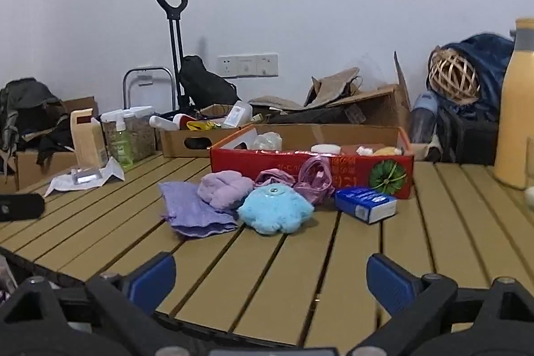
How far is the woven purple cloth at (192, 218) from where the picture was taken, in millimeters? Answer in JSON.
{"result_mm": 406}
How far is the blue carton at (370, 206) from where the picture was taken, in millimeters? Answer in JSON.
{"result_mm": 409}
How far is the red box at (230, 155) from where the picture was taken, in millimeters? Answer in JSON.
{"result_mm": 531}
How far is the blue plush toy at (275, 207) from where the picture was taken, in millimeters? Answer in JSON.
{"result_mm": 410}
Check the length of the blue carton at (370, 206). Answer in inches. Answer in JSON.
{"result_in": 3.4}
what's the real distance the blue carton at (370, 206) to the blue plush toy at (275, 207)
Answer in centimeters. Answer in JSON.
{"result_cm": 11.9}
